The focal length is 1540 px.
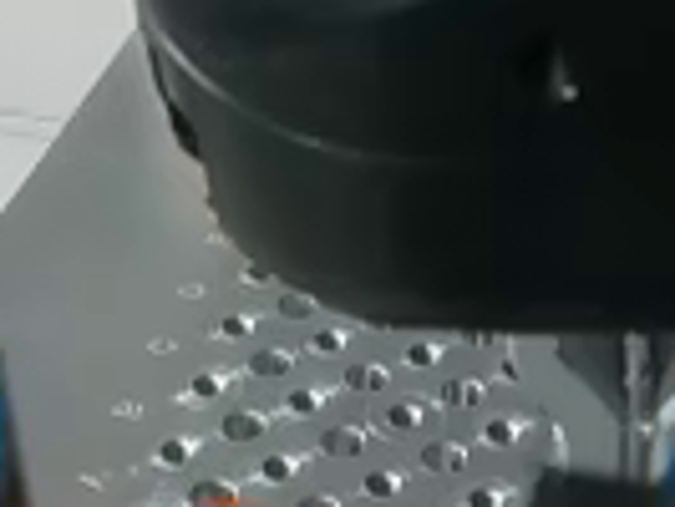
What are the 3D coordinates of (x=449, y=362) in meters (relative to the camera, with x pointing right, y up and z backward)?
(0.023, -0.022, -0.320)

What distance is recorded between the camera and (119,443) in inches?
11.85

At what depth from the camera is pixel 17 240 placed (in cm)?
35.5

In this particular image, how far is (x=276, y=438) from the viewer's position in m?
0.301

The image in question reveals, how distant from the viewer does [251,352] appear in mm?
323

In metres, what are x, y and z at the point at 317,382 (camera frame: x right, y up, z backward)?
(-0.004, -0.026, -0.315)

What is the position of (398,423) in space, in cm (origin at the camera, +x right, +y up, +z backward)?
(1.2, -3.4, -31.0)

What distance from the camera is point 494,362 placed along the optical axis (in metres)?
0.321

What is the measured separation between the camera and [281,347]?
0.325m

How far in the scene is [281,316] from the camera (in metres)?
0.333

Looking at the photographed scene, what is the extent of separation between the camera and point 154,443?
30.1 centimetres

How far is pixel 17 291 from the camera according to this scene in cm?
34.0
